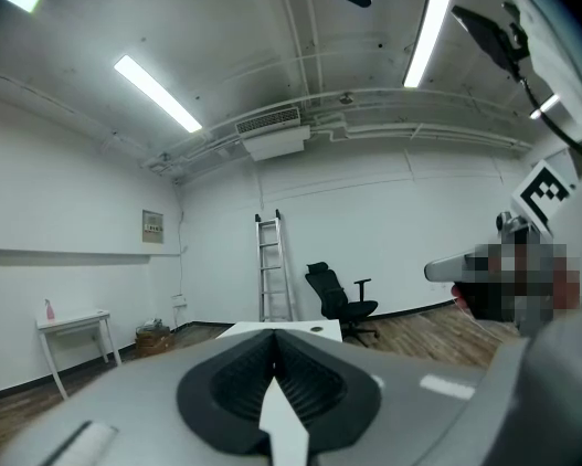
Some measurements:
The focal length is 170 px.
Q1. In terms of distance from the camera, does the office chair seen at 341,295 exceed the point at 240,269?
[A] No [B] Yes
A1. A

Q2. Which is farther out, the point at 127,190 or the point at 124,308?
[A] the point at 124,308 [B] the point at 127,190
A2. B

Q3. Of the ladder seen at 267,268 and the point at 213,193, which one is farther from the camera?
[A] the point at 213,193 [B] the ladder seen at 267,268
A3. A

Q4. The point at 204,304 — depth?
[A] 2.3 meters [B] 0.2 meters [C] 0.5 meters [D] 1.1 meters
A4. A

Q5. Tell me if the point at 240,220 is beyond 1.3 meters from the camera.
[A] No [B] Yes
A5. B

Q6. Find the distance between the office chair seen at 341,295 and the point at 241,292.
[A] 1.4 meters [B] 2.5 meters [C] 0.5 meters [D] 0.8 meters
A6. A

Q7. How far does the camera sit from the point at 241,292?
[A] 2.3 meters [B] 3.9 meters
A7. A

